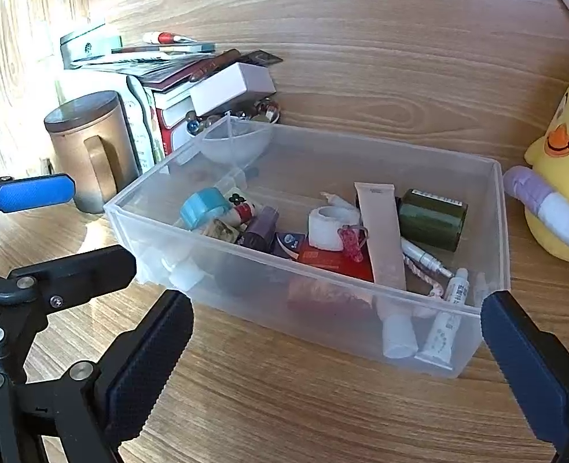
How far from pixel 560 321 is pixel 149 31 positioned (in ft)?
1.93

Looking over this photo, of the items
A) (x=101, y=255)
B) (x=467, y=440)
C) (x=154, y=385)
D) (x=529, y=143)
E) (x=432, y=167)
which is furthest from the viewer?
(x=529, y=143)

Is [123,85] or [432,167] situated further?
[123,85]

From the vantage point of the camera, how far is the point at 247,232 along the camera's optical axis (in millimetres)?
274

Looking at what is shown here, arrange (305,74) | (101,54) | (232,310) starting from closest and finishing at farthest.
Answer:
1. (232,310)
2. (305,74)
3. (101,54)

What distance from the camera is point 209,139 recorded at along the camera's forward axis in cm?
31.9

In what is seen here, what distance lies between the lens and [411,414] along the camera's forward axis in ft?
0.59

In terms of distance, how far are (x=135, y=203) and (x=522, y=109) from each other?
0.37 metres

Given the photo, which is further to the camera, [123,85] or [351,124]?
[351,124]

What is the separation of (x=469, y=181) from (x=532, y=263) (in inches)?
3.65

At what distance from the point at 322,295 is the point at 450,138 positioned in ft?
0.88

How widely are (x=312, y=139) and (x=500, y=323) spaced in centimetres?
24.7

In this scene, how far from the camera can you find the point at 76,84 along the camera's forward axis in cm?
35.1

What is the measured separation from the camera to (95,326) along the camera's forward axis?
248mm

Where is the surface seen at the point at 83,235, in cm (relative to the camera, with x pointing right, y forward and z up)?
(-21.5, 33.8, -0.9)

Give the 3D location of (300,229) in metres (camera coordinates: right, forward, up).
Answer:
(0.014, 0.313, 0.001)

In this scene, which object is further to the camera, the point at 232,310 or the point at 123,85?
the point at 123,85

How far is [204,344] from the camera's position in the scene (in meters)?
0.23

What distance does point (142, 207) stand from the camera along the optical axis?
262 millimetres

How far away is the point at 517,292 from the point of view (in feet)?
0.76

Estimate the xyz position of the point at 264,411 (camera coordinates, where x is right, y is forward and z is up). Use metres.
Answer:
(-0.014, 0.193, -0.106)

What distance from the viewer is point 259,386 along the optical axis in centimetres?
20.7

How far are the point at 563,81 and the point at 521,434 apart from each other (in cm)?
32.2
